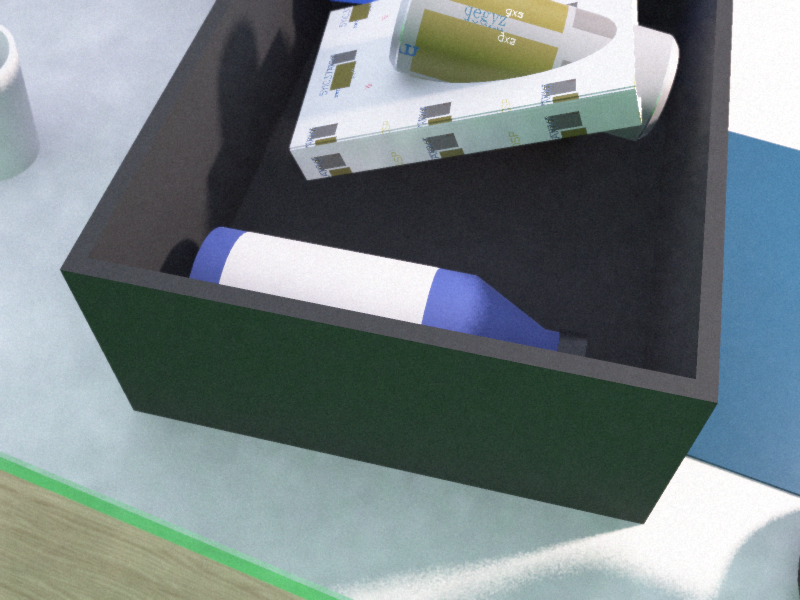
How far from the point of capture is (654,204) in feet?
1.74

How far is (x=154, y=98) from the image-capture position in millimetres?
589

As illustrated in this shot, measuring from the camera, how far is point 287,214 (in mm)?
526

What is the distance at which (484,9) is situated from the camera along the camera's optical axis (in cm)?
41.5

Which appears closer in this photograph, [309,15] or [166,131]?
[166,131]

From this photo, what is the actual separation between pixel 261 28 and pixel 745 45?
1.121ft

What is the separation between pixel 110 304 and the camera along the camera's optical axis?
37.0cm

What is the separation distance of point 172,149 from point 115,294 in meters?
0.09

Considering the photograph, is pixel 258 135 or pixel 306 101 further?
pixel 258 135

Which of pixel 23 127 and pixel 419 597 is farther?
pixel 23 127

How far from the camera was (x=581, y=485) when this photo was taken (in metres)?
0.40

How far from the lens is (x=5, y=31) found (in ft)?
1.68

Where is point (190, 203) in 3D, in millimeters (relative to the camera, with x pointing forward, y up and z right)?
(454, 50, -108)

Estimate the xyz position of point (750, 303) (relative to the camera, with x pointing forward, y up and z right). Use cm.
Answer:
(49.0, -0.2, 19.4)

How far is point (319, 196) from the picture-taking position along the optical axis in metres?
0.54

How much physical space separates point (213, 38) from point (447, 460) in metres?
0.24

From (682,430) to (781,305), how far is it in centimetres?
18.5
